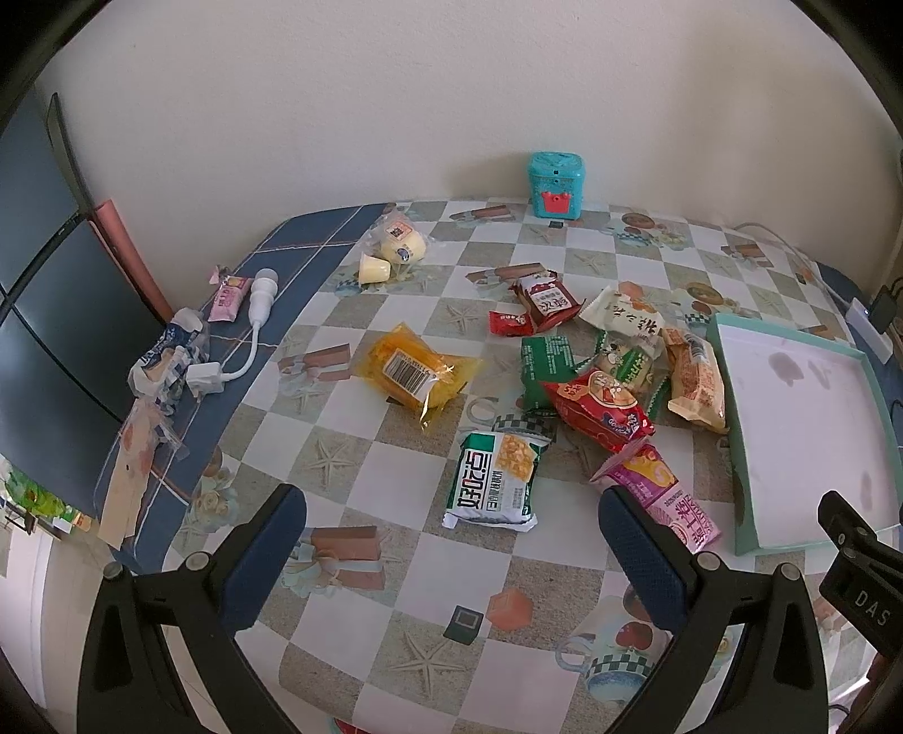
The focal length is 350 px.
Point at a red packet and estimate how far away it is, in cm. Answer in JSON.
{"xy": [503, 324], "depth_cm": 31.9}
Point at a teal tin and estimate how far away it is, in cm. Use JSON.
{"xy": [556, 174], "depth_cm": 38.8}
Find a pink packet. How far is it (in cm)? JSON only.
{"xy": [230, 294], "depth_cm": 44.1}
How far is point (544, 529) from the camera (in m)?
0.22
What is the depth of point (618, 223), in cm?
43.2
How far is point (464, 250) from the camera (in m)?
0.43
